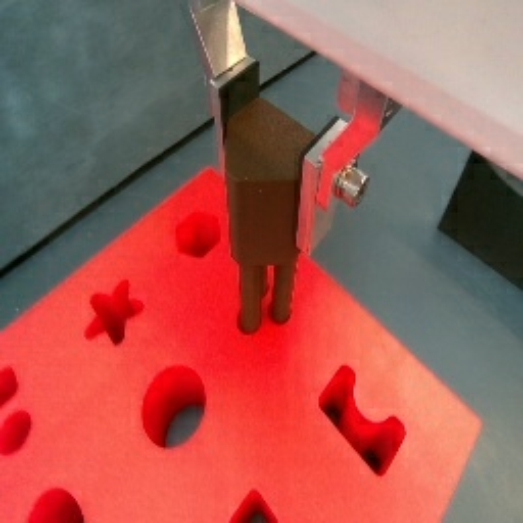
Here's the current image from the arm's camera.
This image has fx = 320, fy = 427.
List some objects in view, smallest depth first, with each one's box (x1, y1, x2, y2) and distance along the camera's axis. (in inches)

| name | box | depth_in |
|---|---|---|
| red board with holes | [0, 170, 480, 523] | 7.1 |
| black block | [439, 153, 523, 288] | 10.3 |

